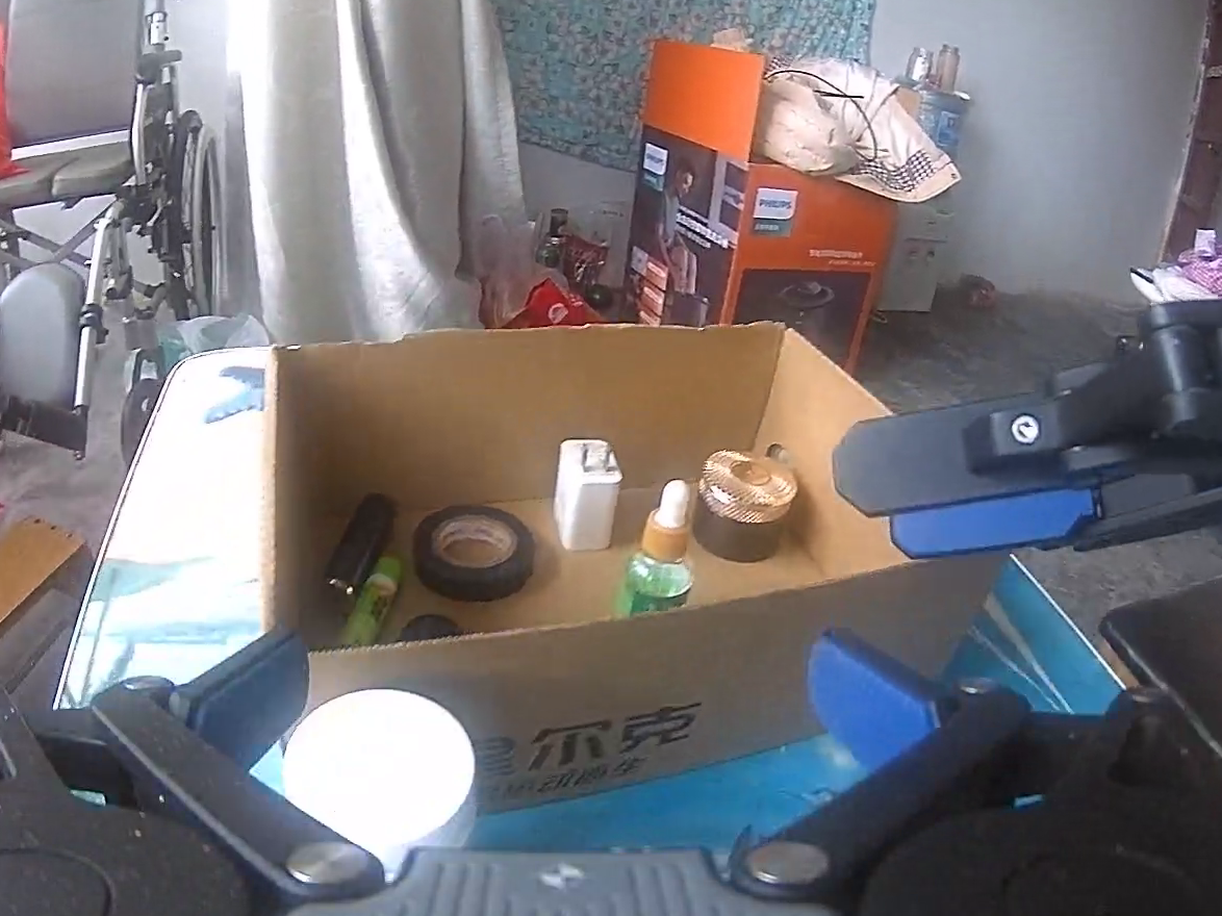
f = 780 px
1. camera to the ribbed gold lid distance pls
(in cm) Roughly is fine. Just the number.
45
2. The green tube is how far from the camera, in cm? Roughly is fine. Just the number.
39
3. Wider than 2.6 centimeters? I mean the white plug adapter. True or false?
True
4. Tell me the distance from the camera to the white plug adapter. (in cm) Roughly is fine. Just the number.
44
5. I need to know which of the white-capped bottle seen at x=381, y=771 and the black cylinder is farther from the camera.
black cylinder
6. Tell me how far into the scene the green dropper bottle seen at x=657, y=553 sits, measured from the camera. (in cm) Roughly is fine. Just the number.
35
